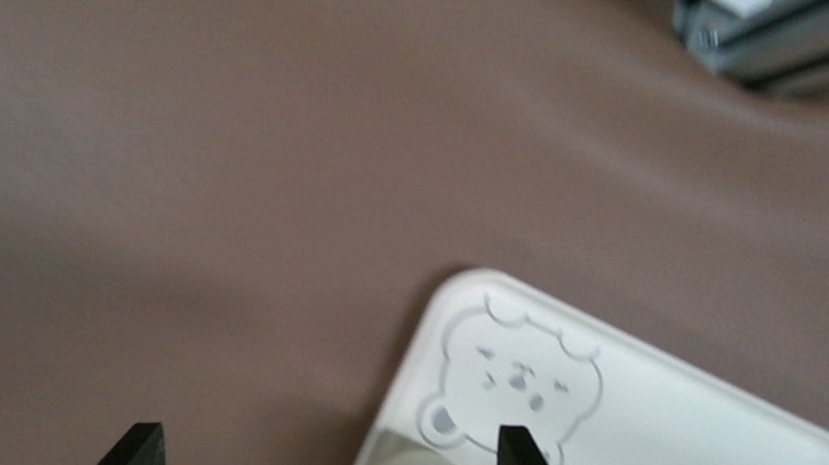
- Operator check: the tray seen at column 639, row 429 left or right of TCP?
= right
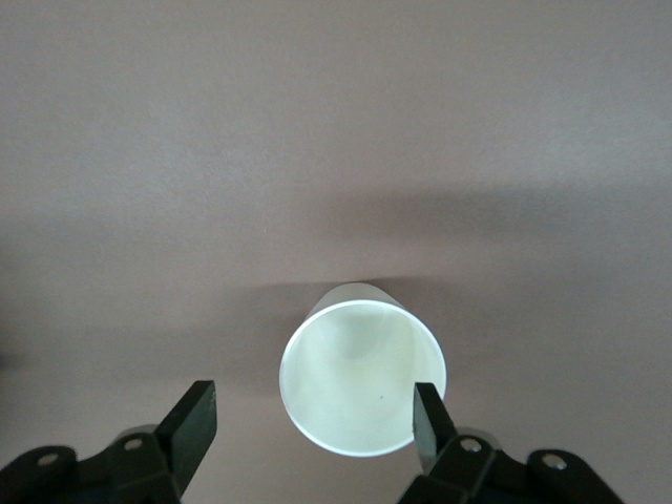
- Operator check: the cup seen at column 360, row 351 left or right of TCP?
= right
